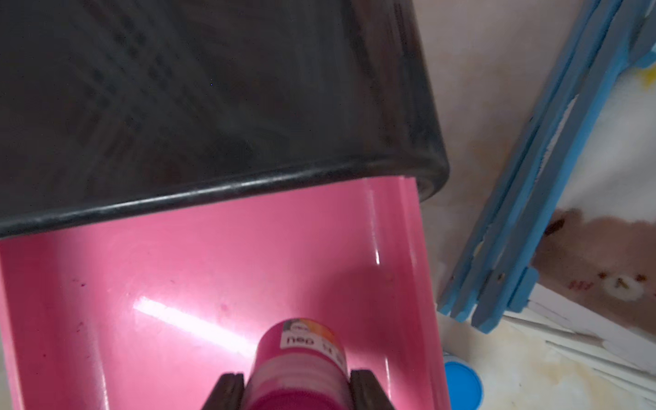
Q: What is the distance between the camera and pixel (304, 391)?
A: 0.070 m
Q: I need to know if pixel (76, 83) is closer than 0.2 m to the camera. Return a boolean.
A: true
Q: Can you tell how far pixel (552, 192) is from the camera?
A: 0.170 m
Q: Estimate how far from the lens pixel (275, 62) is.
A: 0.098 m
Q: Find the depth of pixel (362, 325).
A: 0.137 m
